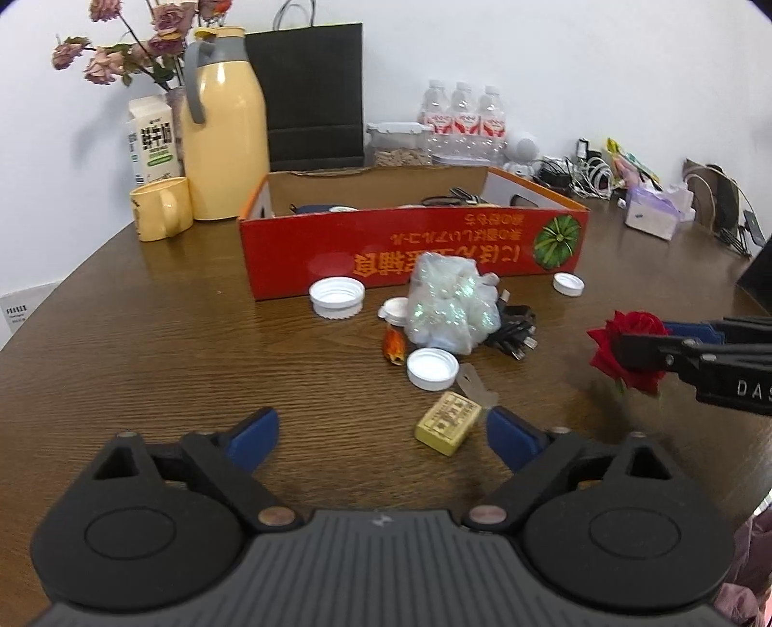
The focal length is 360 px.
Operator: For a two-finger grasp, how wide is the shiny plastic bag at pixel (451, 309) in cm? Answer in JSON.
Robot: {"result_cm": 5.7}
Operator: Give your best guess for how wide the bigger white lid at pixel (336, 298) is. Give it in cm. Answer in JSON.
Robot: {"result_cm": 4.1}
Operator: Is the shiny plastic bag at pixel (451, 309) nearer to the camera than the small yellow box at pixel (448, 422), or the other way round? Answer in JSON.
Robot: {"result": "small yellow box"}
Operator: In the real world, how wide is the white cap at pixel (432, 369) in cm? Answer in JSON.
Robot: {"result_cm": 3.0}
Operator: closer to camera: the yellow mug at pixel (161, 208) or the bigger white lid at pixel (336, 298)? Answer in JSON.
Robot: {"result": "bigger white lid"}
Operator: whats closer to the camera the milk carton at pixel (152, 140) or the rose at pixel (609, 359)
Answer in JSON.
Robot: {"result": "rose"}
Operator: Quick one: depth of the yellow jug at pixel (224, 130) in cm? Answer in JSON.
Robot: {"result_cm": 42.9}
